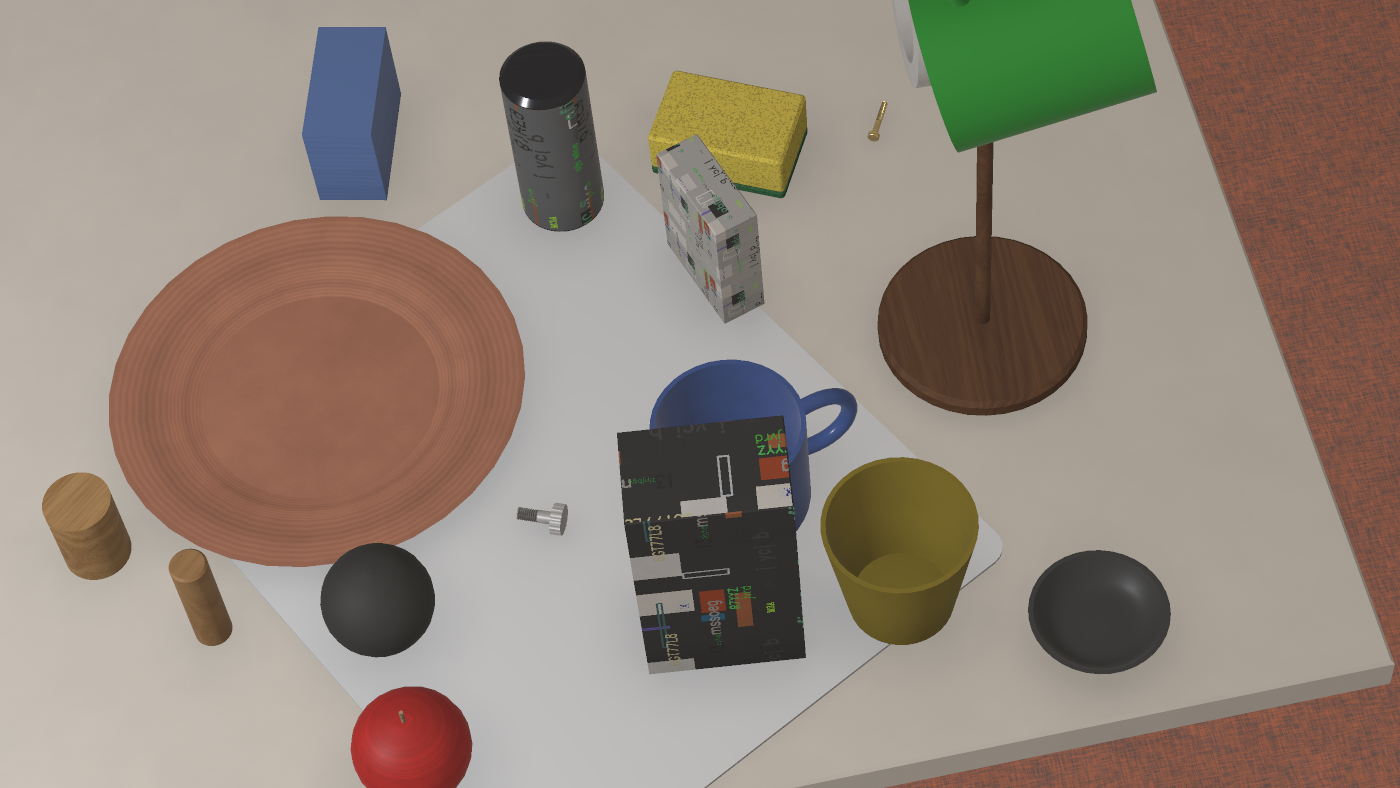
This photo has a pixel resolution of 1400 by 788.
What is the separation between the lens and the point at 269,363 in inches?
77.59

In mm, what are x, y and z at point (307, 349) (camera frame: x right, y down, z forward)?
(-246, -28, 1975)

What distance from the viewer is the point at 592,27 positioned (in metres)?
2.111

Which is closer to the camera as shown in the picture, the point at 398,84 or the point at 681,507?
the point at 681,507

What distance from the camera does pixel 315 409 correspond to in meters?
1.950

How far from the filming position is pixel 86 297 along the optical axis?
2016mm

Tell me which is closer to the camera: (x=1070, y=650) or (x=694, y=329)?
(x=1070, y=650)

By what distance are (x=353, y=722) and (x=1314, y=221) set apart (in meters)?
1.417

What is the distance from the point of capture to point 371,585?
1806 mm

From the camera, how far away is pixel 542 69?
1918 mm

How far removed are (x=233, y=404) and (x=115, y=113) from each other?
260 mm

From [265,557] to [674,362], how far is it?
28.1 cm

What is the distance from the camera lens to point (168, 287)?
199.4cm

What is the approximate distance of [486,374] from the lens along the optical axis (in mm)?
1946

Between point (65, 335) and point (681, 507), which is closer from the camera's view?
point (681, 507)

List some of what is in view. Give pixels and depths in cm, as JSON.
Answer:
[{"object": "sponge", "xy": [734, 128], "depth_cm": 200.8}, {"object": "ball", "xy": [377, 600], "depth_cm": 180.5}]

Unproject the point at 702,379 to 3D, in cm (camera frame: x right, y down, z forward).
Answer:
(0.1, -0.9, 186.8)

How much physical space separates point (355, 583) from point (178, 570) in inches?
4.01
